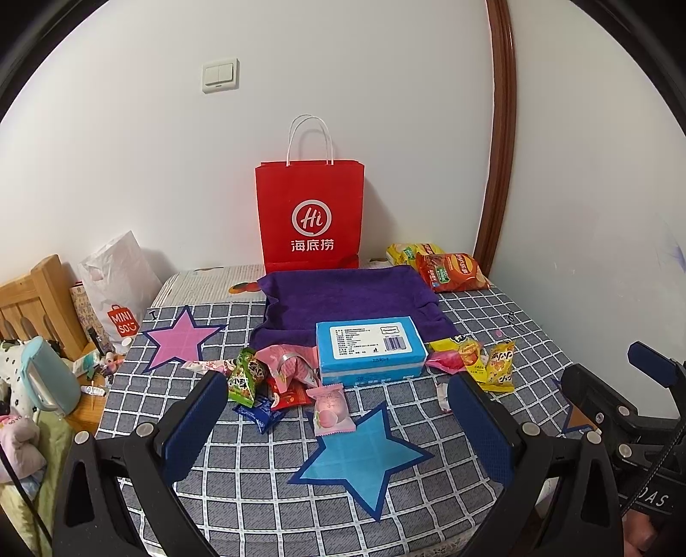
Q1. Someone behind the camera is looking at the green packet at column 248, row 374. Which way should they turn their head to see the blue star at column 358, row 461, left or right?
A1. right

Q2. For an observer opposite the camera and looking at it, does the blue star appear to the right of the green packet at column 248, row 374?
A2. no

